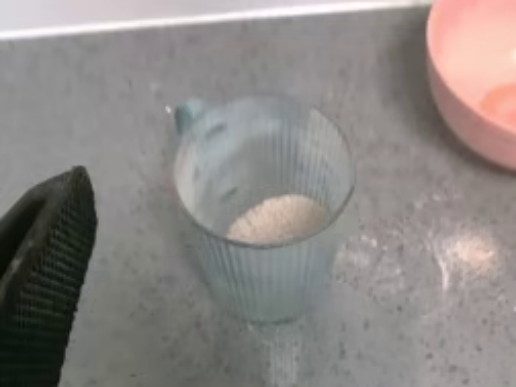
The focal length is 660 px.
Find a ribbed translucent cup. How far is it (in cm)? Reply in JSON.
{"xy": [263, 150], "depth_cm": 35.0}
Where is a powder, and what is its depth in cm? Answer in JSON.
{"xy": [289, 216], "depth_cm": 38.3}
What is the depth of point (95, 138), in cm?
44.0
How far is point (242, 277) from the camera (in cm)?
32.4
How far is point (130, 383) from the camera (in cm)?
35.7
